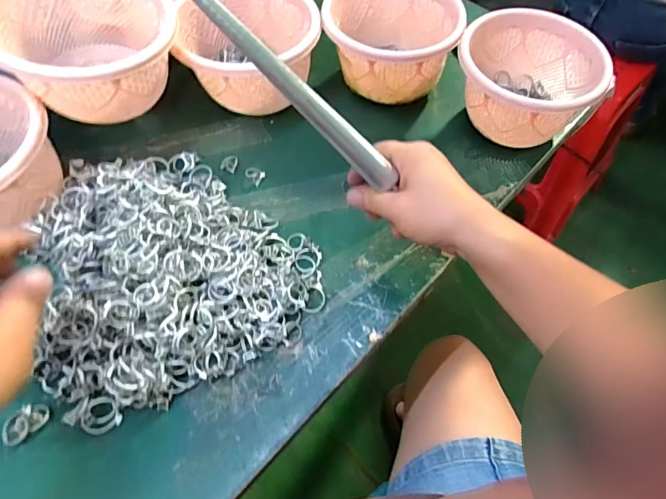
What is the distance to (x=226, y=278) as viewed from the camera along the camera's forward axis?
0.37 metres

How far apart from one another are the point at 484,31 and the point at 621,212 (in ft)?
3.44

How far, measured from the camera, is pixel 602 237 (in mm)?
1229

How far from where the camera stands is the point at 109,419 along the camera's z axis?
0.35 m

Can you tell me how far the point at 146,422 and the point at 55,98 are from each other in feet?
0.91

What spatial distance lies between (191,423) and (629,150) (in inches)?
62.84

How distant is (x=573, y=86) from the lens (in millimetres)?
442

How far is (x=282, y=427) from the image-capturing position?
0.34 m

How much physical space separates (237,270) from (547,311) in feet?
0.80

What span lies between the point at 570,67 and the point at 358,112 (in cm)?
23.4

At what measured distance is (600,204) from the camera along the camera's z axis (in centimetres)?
124.3

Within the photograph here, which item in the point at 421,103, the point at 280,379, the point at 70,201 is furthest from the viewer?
the point at 421,103

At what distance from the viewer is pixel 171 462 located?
0.33 metres

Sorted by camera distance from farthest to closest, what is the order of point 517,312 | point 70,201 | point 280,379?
point 70,201
point 280,379
point 517,312

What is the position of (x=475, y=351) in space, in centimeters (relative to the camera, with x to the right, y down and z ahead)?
(19.7, 14.1, 58.4)

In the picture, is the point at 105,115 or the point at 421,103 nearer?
the point at 105,115

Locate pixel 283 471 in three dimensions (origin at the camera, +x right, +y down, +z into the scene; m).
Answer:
(-0.097, 0.465, 0.945)

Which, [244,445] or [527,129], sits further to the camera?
[527,129]

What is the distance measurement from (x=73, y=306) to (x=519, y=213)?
3.487 feet

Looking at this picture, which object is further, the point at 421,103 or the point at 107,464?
the point at 421,103

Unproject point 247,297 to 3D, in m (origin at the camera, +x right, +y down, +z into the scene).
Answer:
(-0.067, 0.039, 0.366)

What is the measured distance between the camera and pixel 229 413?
34.9 cm

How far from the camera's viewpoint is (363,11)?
50.7 centimetres
